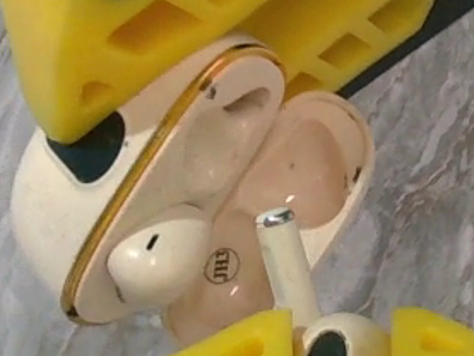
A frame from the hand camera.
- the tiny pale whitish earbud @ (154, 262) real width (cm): 1.1
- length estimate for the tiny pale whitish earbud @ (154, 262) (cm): 1.6
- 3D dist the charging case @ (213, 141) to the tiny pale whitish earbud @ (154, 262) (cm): 2.1
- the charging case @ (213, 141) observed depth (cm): 10.8
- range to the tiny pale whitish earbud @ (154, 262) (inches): 3.9
